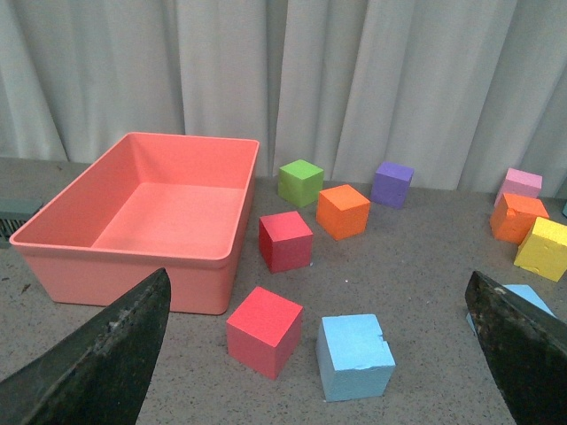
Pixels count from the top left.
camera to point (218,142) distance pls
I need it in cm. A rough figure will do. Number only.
65
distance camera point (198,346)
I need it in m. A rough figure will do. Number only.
0.40
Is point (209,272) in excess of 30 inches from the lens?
no
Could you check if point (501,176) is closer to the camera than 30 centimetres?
no
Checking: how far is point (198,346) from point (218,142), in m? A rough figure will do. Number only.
0.38
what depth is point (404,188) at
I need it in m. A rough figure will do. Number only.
0.64
